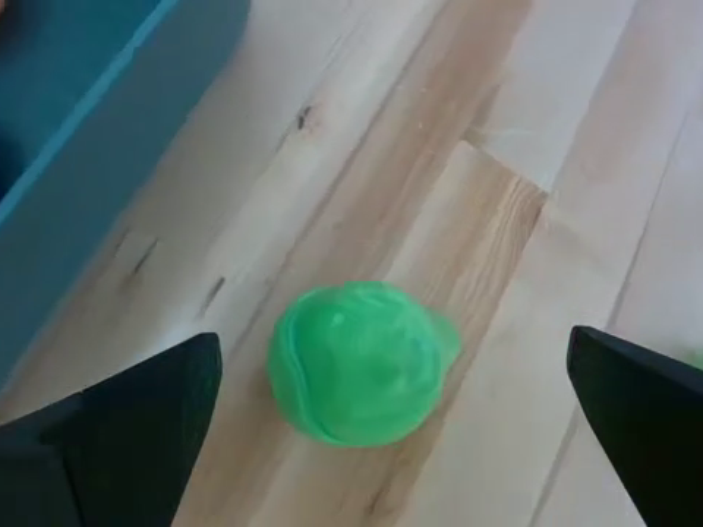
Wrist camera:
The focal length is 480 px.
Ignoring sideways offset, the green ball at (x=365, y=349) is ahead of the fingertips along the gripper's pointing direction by 2.3 centimeters.
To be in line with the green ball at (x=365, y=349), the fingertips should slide 0.6 centimeters left.
